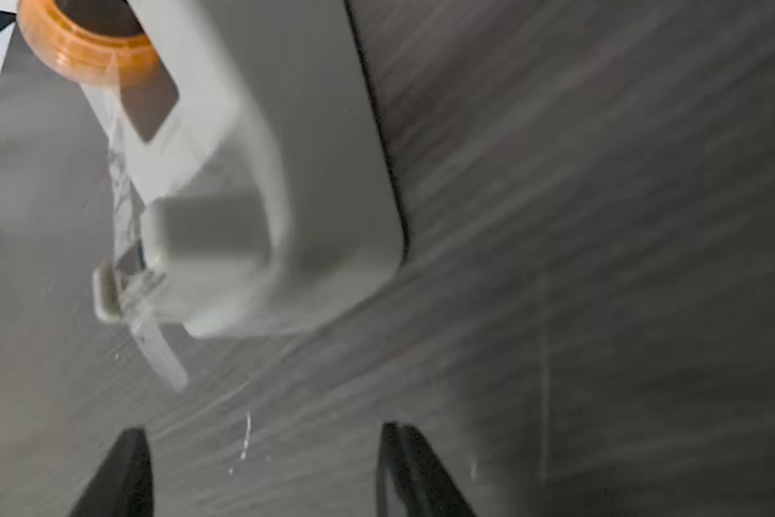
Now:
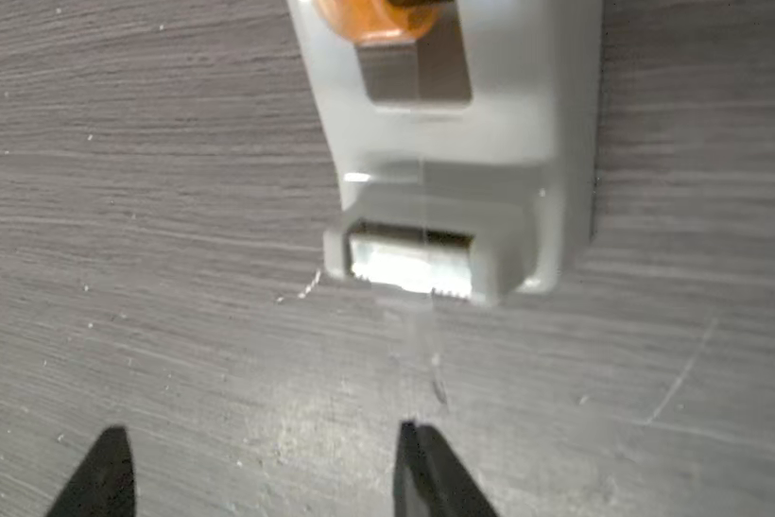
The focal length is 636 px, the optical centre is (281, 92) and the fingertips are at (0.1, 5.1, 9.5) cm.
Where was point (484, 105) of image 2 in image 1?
[189, 99]
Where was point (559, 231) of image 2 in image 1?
[283, 185]
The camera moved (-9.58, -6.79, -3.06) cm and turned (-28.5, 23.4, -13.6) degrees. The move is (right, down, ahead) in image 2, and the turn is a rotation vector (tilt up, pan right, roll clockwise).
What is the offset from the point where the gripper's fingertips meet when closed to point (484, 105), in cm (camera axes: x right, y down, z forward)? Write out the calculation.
In image 1: (189, 99)
Lens distortion: small
Without the rotation = (189, 99) rotated by (28.5, -23.4, 13.6) degrees = (-107, -348)
Parallax in x = -107 - 484 = -591 px
Pixels from centre = -107 - 281 = -388 px
Depth = (focal length × move right - pixels from centre × move ahead) / parallax = (636 × (-9.58) - (-388) × (-3.06)) / (-591) = (-6092.88 - 1187.28) / (-591) = -7280.16 / (-591) = 12.3 cm
Right of the camera = (x - centre x) × depth / focal length = (484 - 281) × 12.3 / 636 = 3.9 cm
Down from the camera = (y - centre y) × depth / focal length = (105 - 92) × 12.3 / 636 = 0.3 cm
Offset = (right, down, depth) - fingertips = (3.9, 0.3, 12.3) - (0.1, 5.1, 9.5) = (3.8, -4.8, 2.8) cm
If I closed now, would that point be between the fingertips? no
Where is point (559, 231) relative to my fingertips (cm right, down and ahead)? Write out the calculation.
In image 1: (283, 185)
Lens distortion: small
Without the rotation = (283, 185) rotated by (28.5, -23.4, 13.6) degrees = (13, -189)
Parallax in x = 13 - 559 = -546 px
Pixels from centre = 13 - 281 = -268 px
Depth = (focal length × move right - pixels from centre × move ahead) / parallax = (636 × (-9.58) - (-268) × (-3.06)) / (-546) = (-6092.88 - 820.08) / (-546) = -6912.96 / (-546) = 12.7 cm
Right of the camera ≈ 5.6 cm
Down from the camera ≈ 2.6 cm
Offset = (right, down, depth) - fingertips = (5.6, 2.6, 12.7) - (0.1, 5.1, 9.5) = (5.5, -2.5, 3.2) cm
If I closed now, would that point be between the fingertips? no
